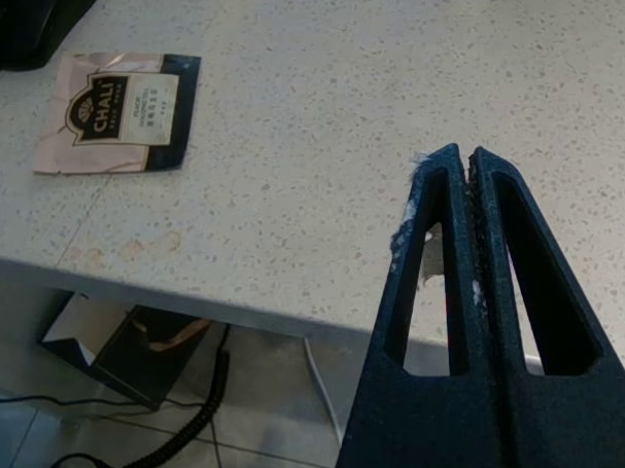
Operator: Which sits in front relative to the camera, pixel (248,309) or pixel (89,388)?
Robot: Pixel (248,309).
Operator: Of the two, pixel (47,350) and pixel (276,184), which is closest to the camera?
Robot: Pixel (276,184) is the nearer one.
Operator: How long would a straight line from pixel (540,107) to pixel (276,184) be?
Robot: The distance is about 17.2cm.
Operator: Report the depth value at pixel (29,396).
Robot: Pixel (29,396) sits about 114.2cm away.
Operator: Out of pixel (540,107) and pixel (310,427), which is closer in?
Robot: I'd say pixel (540,107).
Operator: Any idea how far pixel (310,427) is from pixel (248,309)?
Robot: Roughly 92.3cm in a straight line.
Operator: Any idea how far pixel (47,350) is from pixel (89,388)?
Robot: approx 21.3cm
